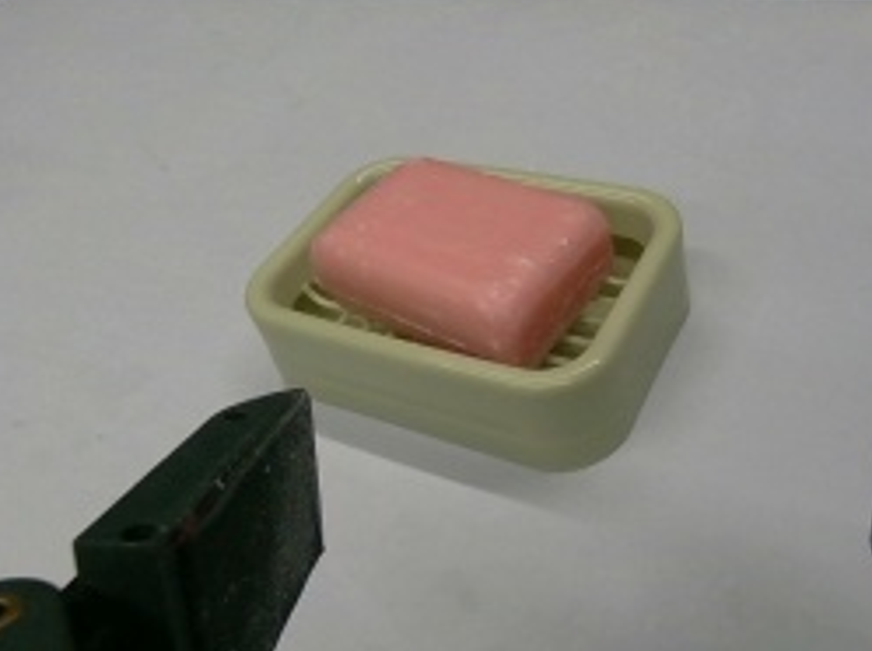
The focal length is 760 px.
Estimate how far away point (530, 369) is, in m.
0.201
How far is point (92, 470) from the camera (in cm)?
24.0
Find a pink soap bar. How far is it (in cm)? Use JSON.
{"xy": [467, 257], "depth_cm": 20.4}
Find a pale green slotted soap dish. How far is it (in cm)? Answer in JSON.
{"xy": [548, 414], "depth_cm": 19.3}
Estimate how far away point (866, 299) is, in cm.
23.0
